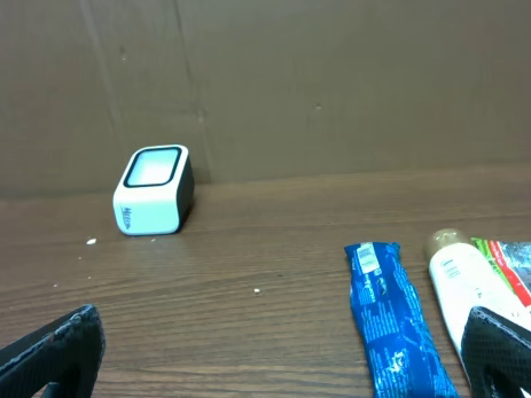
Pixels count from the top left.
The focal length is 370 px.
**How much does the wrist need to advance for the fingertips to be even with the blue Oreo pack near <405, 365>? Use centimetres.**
About 10.8 centimetres, forward only.

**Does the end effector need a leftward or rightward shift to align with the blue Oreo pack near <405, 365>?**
Right, I think.

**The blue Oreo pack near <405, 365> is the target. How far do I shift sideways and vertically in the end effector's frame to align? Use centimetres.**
It's 8.4 centimetres right and 14.2 centimetres down.

